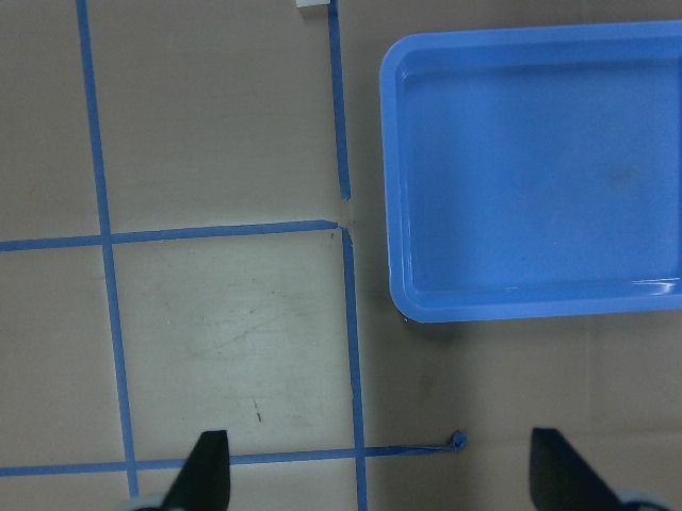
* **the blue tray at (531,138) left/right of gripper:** right
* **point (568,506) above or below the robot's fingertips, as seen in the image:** below
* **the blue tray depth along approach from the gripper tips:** 13.3 inches
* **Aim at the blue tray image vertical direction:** up
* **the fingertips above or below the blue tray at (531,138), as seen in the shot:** below
